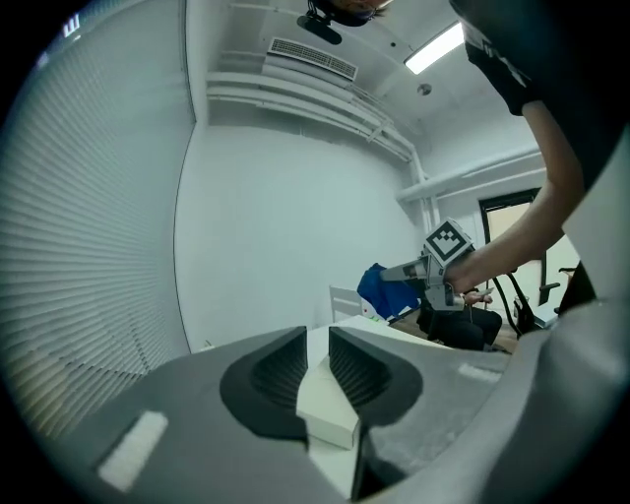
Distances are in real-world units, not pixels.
Input: what is distance between the point at (338,176) and the point at (267,118)
A rough figure will do.
Output: 1.2m
Input: I'd like to know the distance between the point at (331,291) and the point at (449,232). A rough figure will do.
Output: 1.2m
Input: Distance of the point at (449,232) from camera < 0.4m? Yes or no?
Output: Yes
Input: Judging by depth only, is the point at (221,218) nearer to the viewer than the point at (338,176)? Yes or no?
Output: Yes
Input: What's the length of the vector from the point at (441,248) to the point at (221,218)? A rough figure will do.
Output: 1.4m
Input: Who's closer to the camera, the point at (415,128) or the point at (267,118)?
Output: The point at (267,118)
